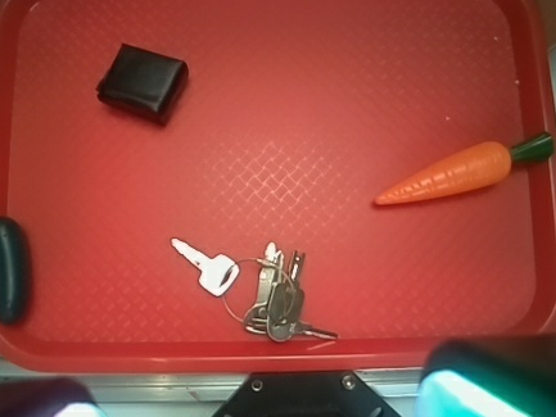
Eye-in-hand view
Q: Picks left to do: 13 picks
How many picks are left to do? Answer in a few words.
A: 13 picks
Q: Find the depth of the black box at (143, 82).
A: 29.3cm
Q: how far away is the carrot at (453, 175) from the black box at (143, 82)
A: 22.0cm
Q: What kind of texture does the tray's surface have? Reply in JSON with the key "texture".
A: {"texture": "raised crisscross weave"}
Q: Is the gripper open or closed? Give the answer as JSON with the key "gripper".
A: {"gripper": "open"}
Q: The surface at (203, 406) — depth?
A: 27.5cm
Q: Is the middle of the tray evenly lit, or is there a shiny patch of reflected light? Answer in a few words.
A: A shiny reflected patch
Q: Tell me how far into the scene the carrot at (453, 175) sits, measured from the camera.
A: 29.0cm
